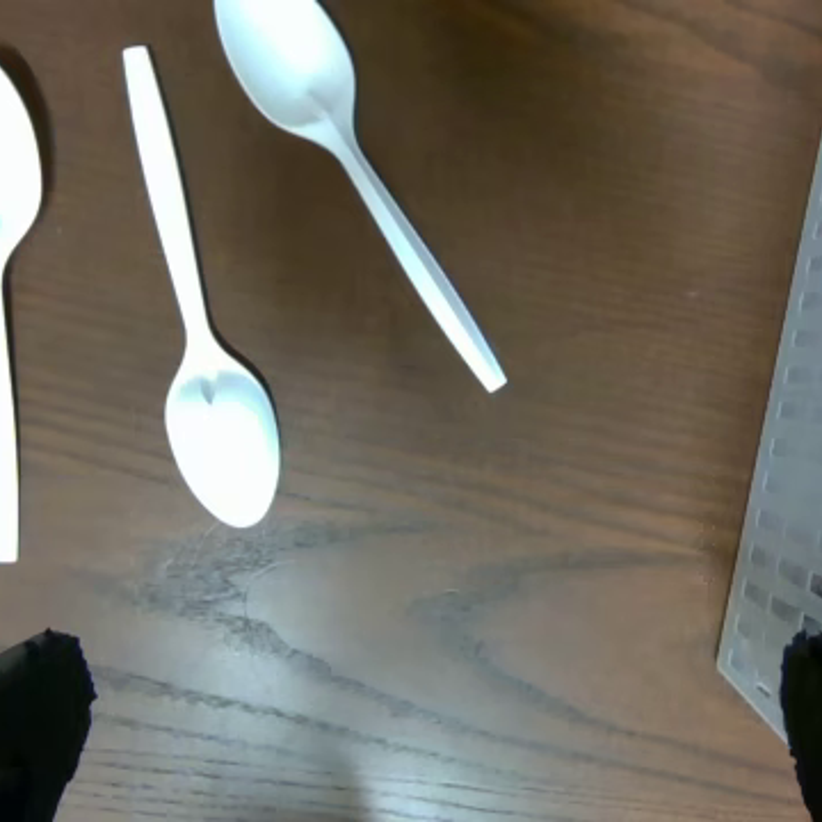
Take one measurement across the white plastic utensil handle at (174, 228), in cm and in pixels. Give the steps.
True size ≈ 10.2 cm
Endpoints: (133, 46), (201, 342)
Size in pixels = √((201 − 133)² + (342 − 46)²) = 304 px
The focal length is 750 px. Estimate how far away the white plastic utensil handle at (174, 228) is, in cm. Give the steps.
Depth = focal length × true size / size in pixels = 750 × 10.2 / 304 = 25.2 cm
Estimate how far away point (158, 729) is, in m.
0.268
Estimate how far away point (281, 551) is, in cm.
26.8
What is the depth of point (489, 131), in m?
0.267
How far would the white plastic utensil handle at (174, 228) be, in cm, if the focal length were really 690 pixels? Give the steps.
Depth = focal length × true size / size in pixels = 690 × 10.2 / 304 = 23.2 cm
